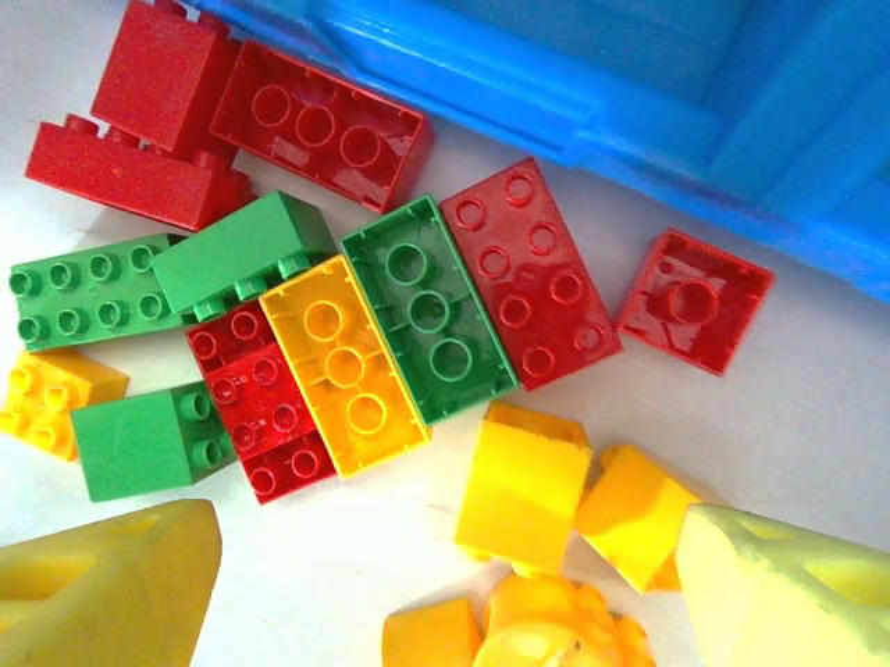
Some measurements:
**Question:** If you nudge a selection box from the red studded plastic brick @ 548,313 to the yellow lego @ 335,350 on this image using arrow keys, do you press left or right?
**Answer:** Left

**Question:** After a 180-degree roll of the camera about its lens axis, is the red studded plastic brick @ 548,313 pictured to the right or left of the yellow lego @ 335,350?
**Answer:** Left

